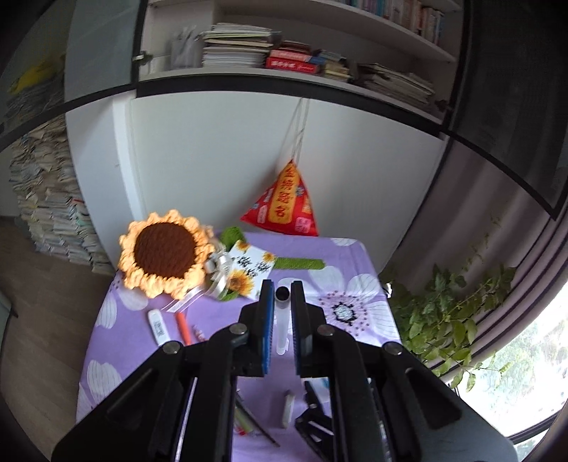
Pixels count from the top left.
- further back: the spot at (262, 147) or the spot at (338, 212): the spot at (338, 212)
- the spot at (206, 63) vs the spot at (127, 251) farther: the spot at (206, 63)
- the spot at (172, 230) distance from viewpoint: 367 mm
- dist the spot at (206, 63) to the spot at (338, 212): 646 mm
- camera-to-spot at (406, 158) distance: 620 mm
